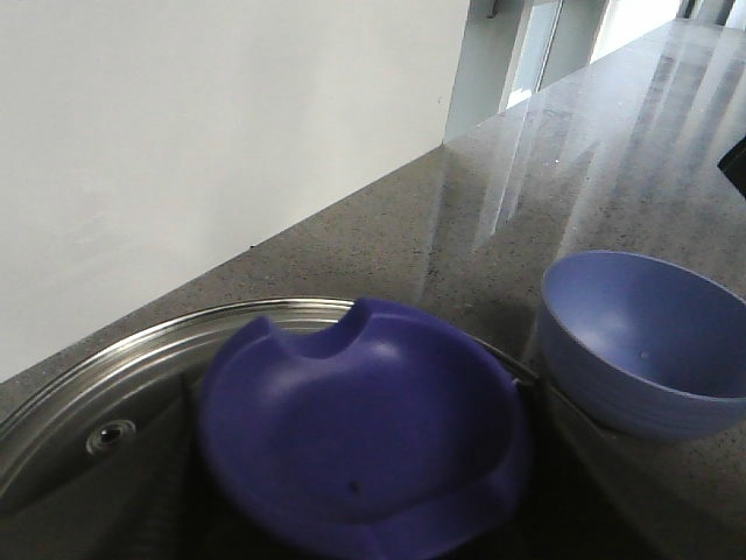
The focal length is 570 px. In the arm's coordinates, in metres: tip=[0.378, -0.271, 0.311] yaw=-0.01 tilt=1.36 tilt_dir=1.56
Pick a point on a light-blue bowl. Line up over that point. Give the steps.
Light-blue bowl: pixel (644, 337)
Spot straight below the gripper: (371, 420)
Offset right in the picture ~ 0.207 m
Offset up in the picture ~ 0.235 m
Picture right, in the arm's axes = (cos(yaw), sin(yaw)) = (cos(-0.01), sin(-0.01)) = (1.000, -0.010)
Picture up, in the arm's axes = (-sin(yaw), cos(yaw)) = (0.010, 1.000)
Move = offset right * picture right + offset up * picture up = 0.207 * (1.000, -0.010) + 0.235 * (0.010, 1.000) = (0.209, 0.233) m
Target = tip + move = (0.378, -0.271) + (0.209, 0.233) = (0.587, -0.038) m
Distance to move = sqrt(0.209**2 + 0.233**2) = 0.313 m
Lined up to begin with (within 0.02 m)? 0.313 >= 0.02, so no
